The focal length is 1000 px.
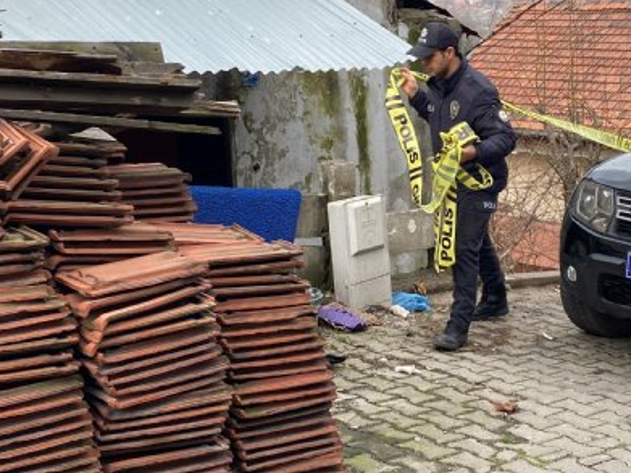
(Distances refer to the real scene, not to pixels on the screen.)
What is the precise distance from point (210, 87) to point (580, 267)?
3.48m

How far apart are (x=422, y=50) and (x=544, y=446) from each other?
8.62 feet

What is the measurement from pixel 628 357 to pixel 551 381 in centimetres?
76

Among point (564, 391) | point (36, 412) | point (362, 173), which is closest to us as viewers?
point (36, 412)

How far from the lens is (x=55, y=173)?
422 centimetres

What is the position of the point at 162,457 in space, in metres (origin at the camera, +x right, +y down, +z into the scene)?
(-0.61, 0.88, 4.10)

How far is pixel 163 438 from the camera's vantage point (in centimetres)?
409

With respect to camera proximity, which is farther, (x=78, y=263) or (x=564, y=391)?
(x=564, y=391)

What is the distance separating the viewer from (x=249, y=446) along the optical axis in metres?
4.37

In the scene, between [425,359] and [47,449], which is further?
[425,359]

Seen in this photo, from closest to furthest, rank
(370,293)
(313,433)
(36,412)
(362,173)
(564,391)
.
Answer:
(36,412) < (313,433) < (564,391) < (370,293) < (362,173)

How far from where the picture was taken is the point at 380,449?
5.06 m

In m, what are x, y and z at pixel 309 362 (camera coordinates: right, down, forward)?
(-0.03, 0.56, 4.52)

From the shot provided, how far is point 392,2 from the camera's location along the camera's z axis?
923 centimetres

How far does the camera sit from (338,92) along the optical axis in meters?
8.80

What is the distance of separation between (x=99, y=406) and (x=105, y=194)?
909 millimetres

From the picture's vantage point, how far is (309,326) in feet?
14.9

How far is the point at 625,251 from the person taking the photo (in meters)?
5.78

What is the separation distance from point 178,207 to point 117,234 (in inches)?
26.4

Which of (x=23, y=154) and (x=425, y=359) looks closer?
(x=23, y=154)

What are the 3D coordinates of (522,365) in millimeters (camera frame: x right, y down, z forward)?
(1311, 822, 6289)

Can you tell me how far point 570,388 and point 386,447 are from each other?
56.5 inches

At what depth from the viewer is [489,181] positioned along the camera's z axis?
252 inches
